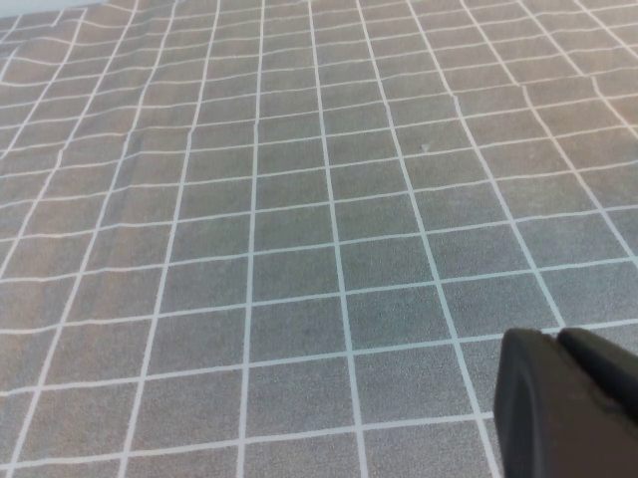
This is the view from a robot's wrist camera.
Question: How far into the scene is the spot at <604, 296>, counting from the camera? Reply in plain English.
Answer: 31.8 cm or so.

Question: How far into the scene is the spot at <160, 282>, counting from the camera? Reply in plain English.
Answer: 36.3 cm or so.

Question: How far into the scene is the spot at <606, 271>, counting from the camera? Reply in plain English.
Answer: 33.1 cm or so.

